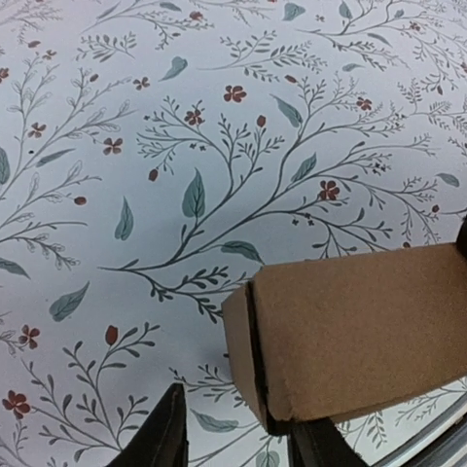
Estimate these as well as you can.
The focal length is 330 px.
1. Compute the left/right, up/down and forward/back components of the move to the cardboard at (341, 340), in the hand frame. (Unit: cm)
right by 2.9 cm, up by 2.2 cm, forward by 0.4 cm
